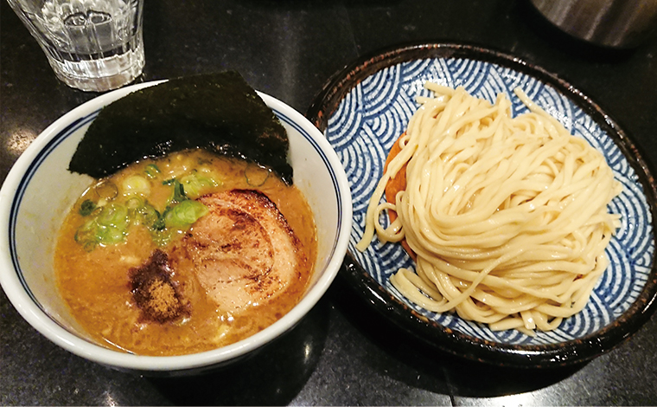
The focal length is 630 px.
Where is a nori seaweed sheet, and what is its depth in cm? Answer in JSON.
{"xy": [184, 126], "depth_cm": 31.7}
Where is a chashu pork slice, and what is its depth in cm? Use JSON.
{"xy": [241, 250], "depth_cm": 30.3}
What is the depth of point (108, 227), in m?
0.298
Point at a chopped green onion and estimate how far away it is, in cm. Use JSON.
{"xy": [184, 214], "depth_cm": 30.6}
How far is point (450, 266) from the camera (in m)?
0.383
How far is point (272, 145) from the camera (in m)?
0.310
